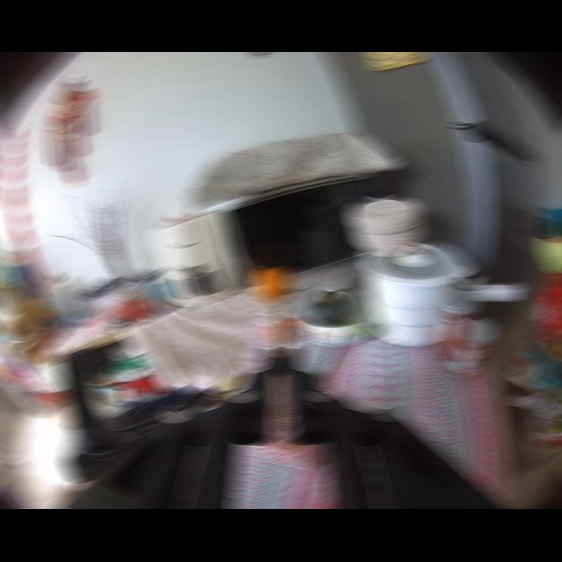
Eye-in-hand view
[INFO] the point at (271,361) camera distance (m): 0.104
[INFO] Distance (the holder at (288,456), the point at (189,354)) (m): 0.596
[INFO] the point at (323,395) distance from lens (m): 0.078
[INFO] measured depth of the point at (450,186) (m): 0.402
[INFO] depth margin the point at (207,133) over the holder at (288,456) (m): 0.394
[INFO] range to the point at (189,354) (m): 0.731
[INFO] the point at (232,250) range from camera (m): 0.612
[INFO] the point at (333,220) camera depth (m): 0.590
